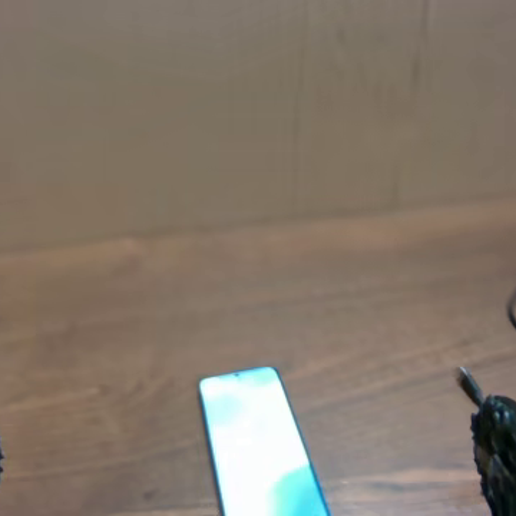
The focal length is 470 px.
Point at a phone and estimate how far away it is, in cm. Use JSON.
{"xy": [268, 485], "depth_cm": 34.9}
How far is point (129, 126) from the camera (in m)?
0.57
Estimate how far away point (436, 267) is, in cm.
55.6
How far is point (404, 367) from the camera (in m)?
0.44
